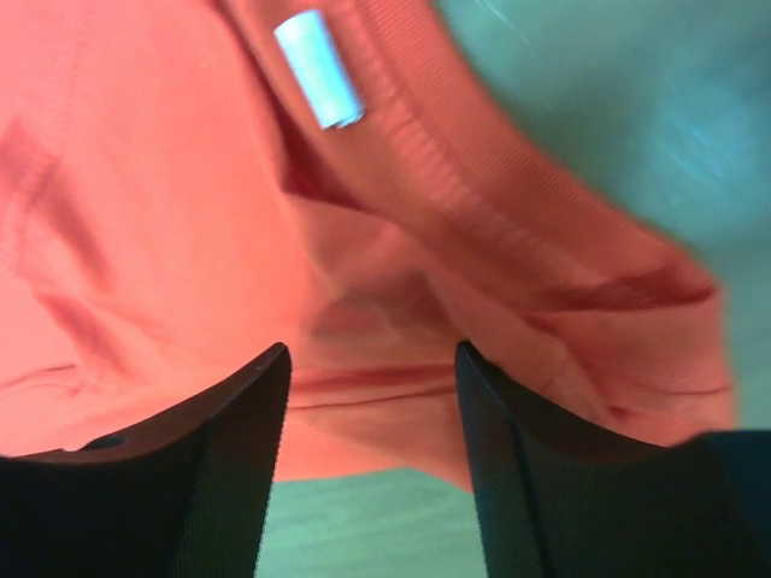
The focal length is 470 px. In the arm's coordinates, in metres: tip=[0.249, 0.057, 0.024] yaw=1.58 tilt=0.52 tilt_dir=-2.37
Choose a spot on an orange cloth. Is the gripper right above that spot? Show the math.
Orange cloth: at (190, 228)
Going straight down, the gripper lands at: (380, 338)
Offset right in the picture ≈ -0.073 m
Offset up in the picture ≈ 0.028 m
Picture right, in the arm's axes = (cos(yaw), sin(yaw)) = (cos(1.58), sin(1.58)) = (-0.009, 1.000)
Picture up, in the arm's axes = (-sin(yaw), cos(yaw)) = (-1.000, -0.009)
Move = offset right * picture right + offset up * picture up = -0.073 * (-0.009, 1.000) + 0.028 * (-1.000, -0.009) = (-0.027, -0.073) m
Target = tip + move = (0.249, 0.057) + (-0.027, -0.073) = (0.222, -0.016) m
Distance to move = sqrt((-0.027)^2 + (-0.073)^2) = 0.078 m
Lined up (within 0.02 m)? 0.078 >= 0.02, so no
